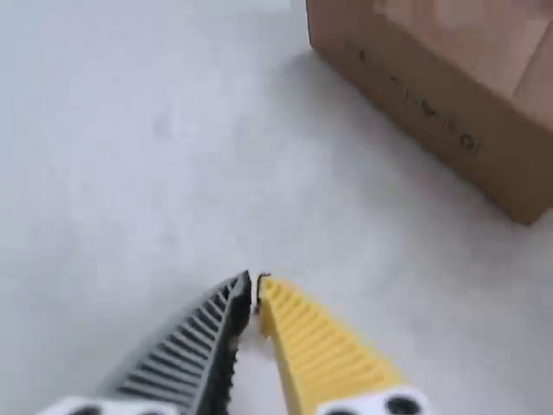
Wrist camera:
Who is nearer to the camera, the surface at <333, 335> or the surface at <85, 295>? the surface at <333, 335>
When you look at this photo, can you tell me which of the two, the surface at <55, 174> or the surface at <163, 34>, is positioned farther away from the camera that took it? the surface at <163, 34>
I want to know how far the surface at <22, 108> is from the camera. around 23.1 centimeters
